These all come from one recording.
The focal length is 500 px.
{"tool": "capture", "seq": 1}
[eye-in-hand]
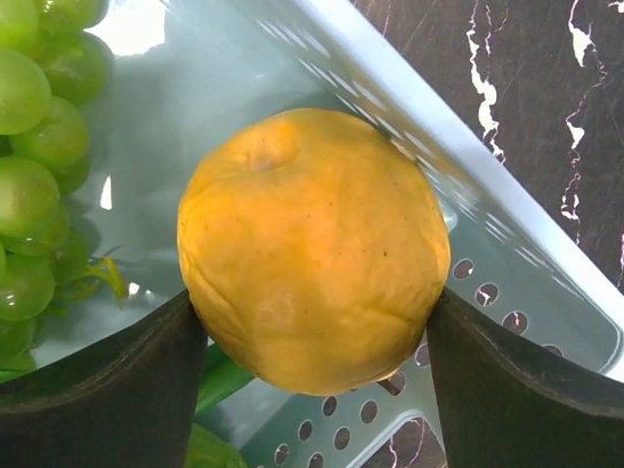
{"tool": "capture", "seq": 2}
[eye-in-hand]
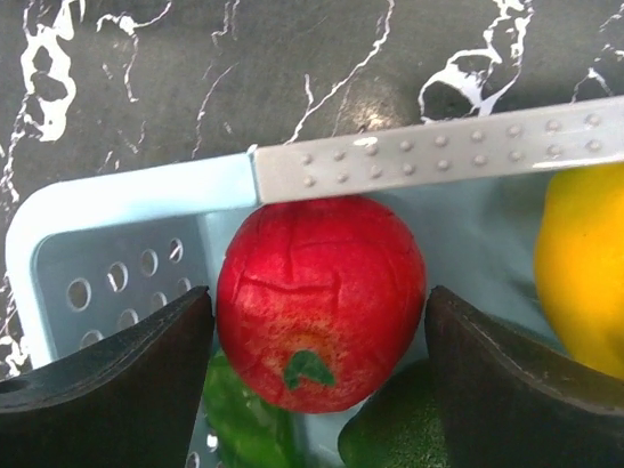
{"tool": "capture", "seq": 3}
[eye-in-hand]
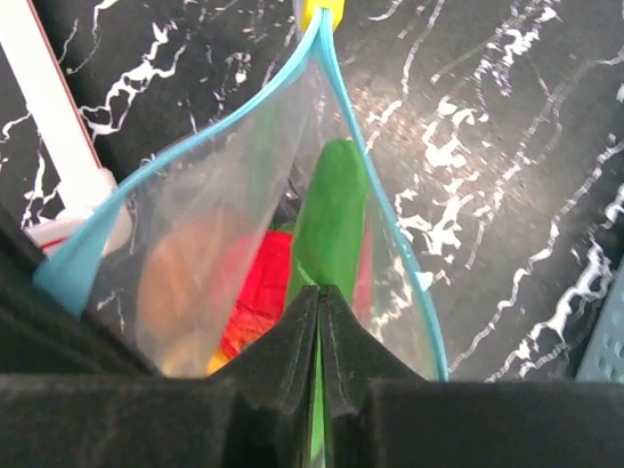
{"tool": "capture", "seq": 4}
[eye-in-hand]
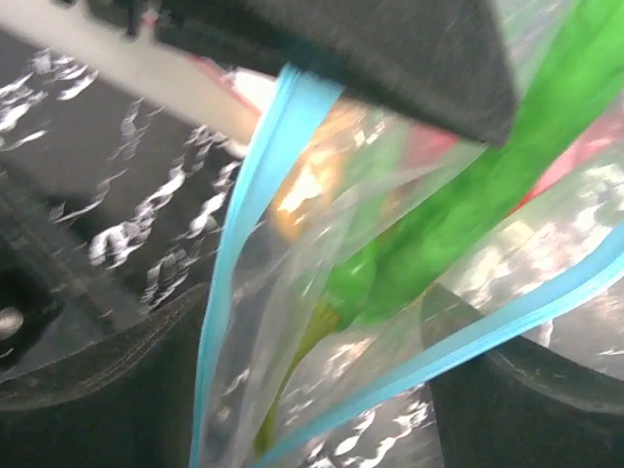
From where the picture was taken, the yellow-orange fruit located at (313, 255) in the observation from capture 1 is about 103 millimetres away.
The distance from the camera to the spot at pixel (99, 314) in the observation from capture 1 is 178 millimetres.
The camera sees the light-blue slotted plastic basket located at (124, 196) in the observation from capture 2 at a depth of 107 millimetres.
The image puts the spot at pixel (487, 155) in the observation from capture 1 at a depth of 88 millimetres.
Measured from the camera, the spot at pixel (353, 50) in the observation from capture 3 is 306 millimetres away.
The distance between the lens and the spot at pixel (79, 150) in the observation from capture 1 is 125 millimetres.
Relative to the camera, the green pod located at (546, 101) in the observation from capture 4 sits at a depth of 133 millimetres.
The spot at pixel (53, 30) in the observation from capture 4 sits 154 millimetres from the camera.
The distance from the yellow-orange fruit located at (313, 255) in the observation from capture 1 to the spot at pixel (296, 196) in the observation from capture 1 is 13 millimetres.
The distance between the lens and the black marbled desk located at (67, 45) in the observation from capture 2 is 193 millimetres.
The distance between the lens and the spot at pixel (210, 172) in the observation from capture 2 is 101 millimetres.
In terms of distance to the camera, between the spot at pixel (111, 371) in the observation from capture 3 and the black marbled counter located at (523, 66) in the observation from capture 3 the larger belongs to the black marbled counter located at (523, 66) in the observation from capture 3.
